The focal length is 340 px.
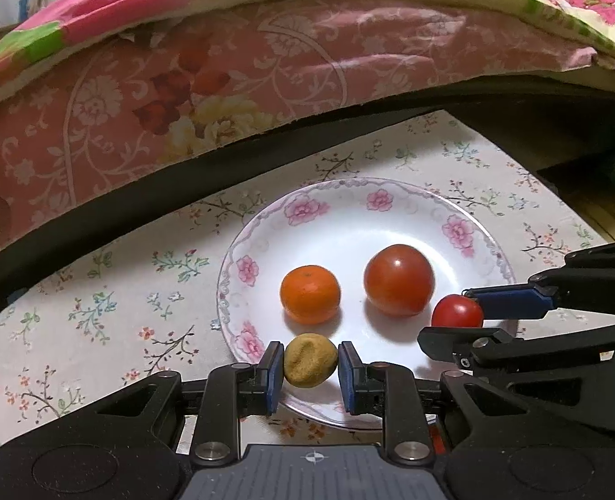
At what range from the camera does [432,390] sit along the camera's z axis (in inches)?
3.74

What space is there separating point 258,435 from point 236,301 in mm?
81

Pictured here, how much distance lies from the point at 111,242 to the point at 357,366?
0.25 meters

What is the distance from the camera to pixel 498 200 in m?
0.29

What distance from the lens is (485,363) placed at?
0.11m

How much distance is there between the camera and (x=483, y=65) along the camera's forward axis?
0.32 metres

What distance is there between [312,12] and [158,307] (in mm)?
277

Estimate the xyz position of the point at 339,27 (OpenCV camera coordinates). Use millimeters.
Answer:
(27, -197, 253)

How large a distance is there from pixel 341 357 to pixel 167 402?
0.08 meters

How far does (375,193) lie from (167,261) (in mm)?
175

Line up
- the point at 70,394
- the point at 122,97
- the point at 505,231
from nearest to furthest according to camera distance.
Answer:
the point at 70,394 → the point at 122,97 → the point at 505,231

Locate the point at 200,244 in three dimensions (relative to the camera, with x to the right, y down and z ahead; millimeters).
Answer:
(-88, -5, 269)

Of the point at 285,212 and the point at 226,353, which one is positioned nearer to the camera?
the point at 226,353

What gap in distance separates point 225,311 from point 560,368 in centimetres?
16.8

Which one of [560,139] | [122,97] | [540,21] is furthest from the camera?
[560,139]

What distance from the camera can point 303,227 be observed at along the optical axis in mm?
254

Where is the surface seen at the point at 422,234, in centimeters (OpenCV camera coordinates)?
(8.7, -1.2, 24.7)

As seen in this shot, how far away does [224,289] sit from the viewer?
198 millimetres

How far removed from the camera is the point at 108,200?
0.26 m

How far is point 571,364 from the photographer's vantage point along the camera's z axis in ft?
0.27

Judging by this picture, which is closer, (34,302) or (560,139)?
(34,302)

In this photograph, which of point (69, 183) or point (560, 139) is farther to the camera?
point (560, 139)

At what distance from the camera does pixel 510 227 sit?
264 millimetres
